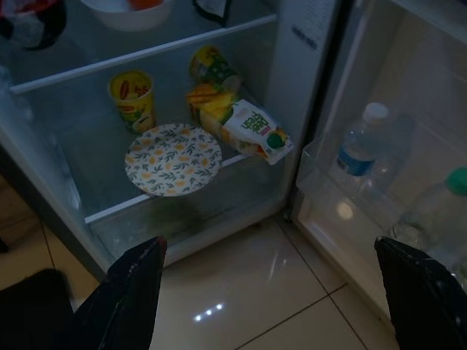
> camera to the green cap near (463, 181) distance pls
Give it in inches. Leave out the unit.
14.9
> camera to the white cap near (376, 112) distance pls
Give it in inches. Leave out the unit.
16.3
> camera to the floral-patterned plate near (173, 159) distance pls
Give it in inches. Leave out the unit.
21.4
